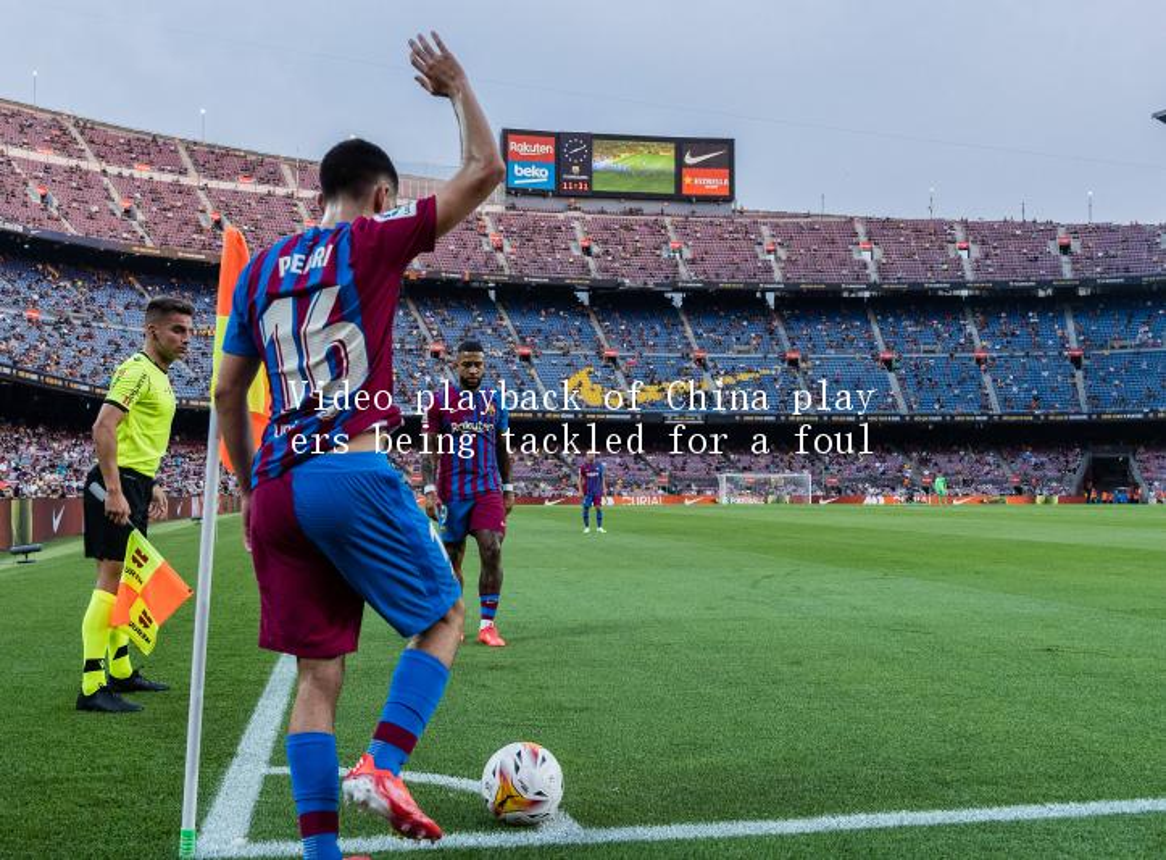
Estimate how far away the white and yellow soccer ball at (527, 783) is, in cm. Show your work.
Edges: (480, 784), (564, 784)
Actual size ≈ 30.4 cm
Size in pixels = 564 − 480 = 84 px
Focal length ≈ 1050 px
Depth = focal length × actual size / size in pixels = 1050 × 30.4 / 84 = 380.0 cm
